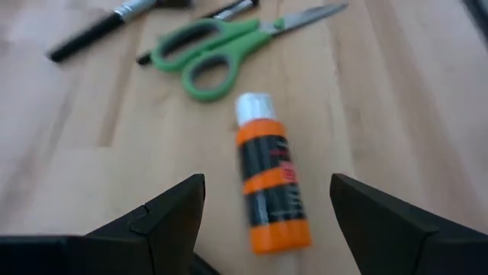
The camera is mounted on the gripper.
Q: What's the straight-line gap from fingertip to the cap? Tell me briefly.
A: The distance from the fingertips to the cap is 64mm.
Q: Does the ray from the fingers go within 46mm of the orange bottle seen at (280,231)? True or false?
A: True.
